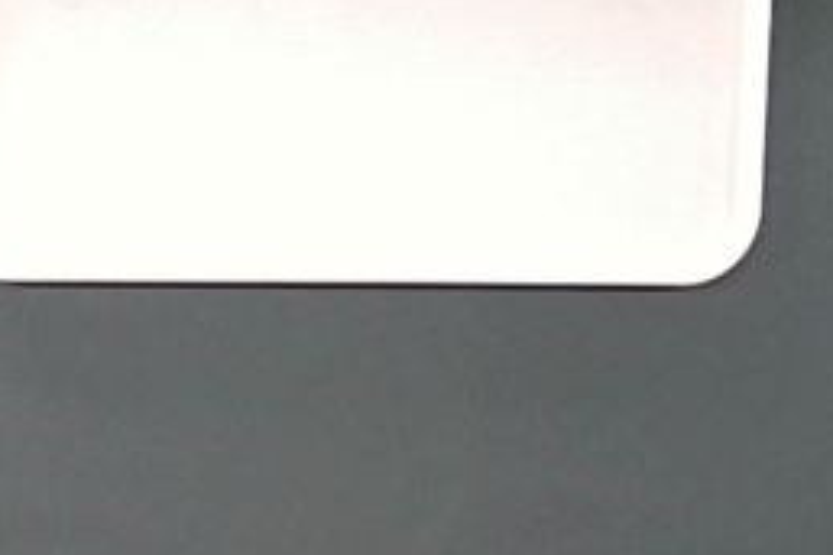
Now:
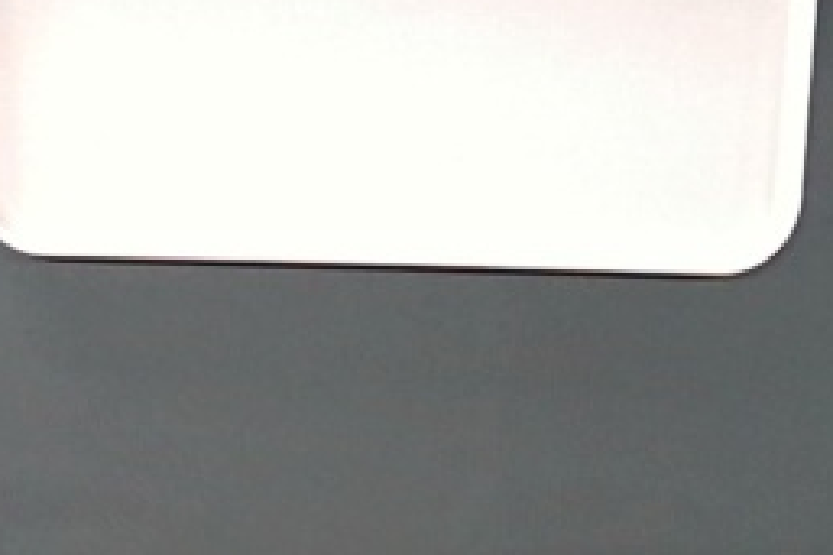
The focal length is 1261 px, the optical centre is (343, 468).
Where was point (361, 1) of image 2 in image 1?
[319, 22]
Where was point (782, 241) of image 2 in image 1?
[743, 251]
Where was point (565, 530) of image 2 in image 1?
[536, 543]
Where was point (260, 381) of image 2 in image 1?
[228, 401]
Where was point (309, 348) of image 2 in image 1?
[276, 368]
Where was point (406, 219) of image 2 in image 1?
[369, 237]
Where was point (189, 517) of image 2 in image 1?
[161, 538]
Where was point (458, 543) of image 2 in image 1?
out of view
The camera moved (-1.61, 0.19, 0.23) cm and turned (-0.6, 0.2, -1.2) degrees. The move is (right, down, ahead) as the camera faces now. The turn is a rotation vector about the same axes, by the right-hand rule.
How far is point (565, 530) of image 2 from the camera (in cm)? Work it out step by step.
Match in image 1: (536, 543)
Lens distortion: small
Corrected for the turn = (536, 543) rotated by (0.6, -0.2, 1.2) degrees = (530, 534)
Parallax in x = 530 - 565 = -35 px
Pixels from centre = 530 - 343 = 187 px
Depth = (focal length × move right - pixels from centre × move ahead) / parallax = (1261 × (-1.61) - 187 × 0.23) / (-35) = (-2030.21 - 43.01) / (-35) = -2073.22 / (-35) = 59.2 cm
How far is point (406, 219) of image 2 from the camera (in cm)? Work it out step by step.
Match in image 1: (369, 237)
Lens distortion: small
Corrected for the turn = (369, 237) rotated by (0.6, -0.2, 1.2) degrees = (370, 224)
Parallax in x = 370 - 406 = -36 px
Pixels from centre = 370 - 343 = 27 px
Depth = (focal length × move right - pixels from centre × move ahead) / parallax = (1261 × (-1.61) - 27 × 0.23) / (-36) = (-2030.21 - 6.21) / (-36) = -2036.42 / (-36) = 56.6 cm
